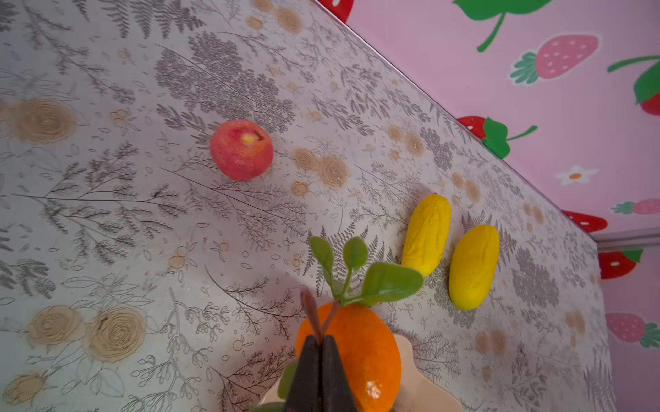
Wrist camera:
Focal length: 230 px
The camera is separated from the surface at (505, 170) by 489 millimetres.
Seen from the camera, the surface at (484, 181) lies at a depth of 448 millimetres.
The distance from the camera to the surface at (431, 196) comes out to 330 millimetres.
The photo places the surface at (256, 203) at a depth of 259 millimetres.
From the viewpoint, the surface at (546, 262) is farther than the surface at (278, 105) by approximately 172 millimetres.
